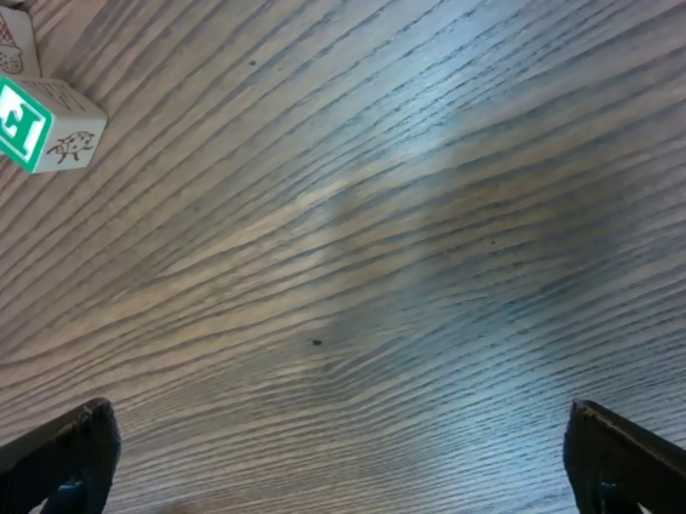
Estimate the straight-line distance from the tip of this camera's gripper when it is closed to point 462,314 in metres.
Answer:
0.109

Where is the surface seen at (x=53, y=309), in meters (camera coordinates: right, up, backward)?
(-0.160, -0.029, -0.253)

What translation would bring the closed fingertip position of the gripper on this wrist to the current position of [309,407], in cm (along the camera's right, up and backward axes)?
(-1.5, -3.8, -12.9)

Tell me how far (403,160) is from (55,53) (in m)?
0.169

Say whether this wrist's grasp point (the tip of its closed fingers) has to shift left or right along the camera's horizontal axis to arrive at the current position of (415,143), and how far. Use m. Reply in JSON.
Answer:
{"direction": "right", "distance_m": 0.029}

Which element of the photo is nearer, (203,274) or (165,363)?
(203,274)

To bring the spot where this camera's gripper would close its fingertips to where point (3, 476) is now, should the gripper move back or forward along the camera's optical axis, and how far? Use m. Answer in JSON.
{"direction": "back", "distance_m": 0.031}

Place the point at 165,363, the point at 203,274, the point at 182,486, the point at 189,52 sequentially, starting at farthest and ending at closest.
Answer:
the point at 182,486 → the point at 165,363 → the point at 203,274 → the point at 189,52

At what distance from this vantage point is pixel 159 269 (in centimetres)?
22.6

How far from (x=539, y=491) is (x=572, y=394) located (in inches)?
1.98

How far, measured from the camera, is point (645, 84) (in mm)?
153

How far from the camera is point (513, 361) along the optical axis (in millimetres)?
190

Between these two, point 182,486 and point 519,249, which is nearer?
point 519,249

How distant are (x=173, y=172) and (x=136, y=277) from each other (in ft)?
0.197

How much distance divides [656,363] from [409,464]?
4.45 inches

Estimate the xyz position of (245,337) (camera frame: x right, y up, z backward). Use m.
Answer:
(-0.047, -0.039, -0.223)

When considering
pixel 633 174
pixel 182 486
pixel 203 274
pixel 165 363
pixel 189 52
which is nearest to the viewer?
pixel 633 174

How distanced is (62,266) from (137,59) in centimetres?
11.7

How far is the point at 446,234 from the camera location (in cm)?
18.4

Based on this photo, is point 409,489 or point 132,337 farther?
point 132,337

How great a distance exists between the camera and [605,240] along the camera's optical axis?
169 millimetres

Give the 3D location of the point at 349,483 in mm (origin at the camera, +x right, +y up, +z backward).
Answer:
(3, -113, -230)

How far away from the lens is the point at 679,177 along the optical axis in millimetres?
157

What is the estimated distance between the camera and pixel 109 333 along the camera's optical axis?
24.7cm

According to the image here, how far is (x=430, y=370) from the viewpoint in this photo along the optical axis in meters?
0.202

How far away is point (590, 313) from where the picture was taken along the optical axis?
0.177 meters

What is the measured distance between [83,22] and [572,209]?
219 millimetres
